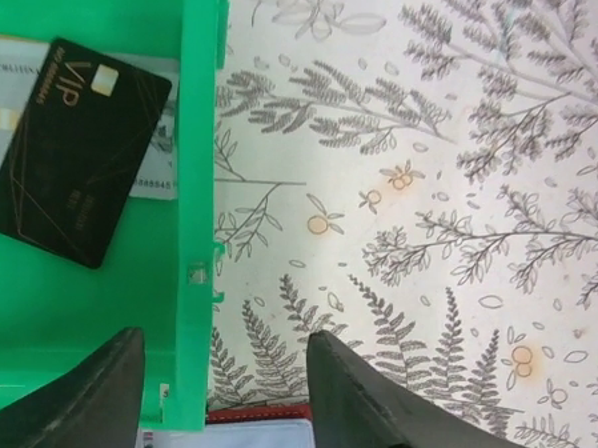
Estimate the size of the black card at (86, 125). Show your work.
True size ≈ 8.4 cm
Edge pixels: (38, 246), (113, 59)
Size in the image = sqrt((113 - 38)^2 + (246 - 59)^2) = 201 px
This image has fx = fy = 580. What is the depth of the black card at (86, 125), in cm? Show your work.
Distance from the camera = focal length * true size / size in the image = 580 * 8.4 / 201 = 24.2 cm
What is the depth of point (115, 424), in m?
0.114
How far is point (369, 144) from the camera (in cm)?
25.1
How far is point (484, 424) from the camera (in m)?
0.248
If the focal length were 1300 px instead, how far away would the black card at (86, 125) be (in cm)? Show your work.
Distance from the camera = focal length * true size / size in the image = 1300 * 8.4 / 201 = 54.3 cm
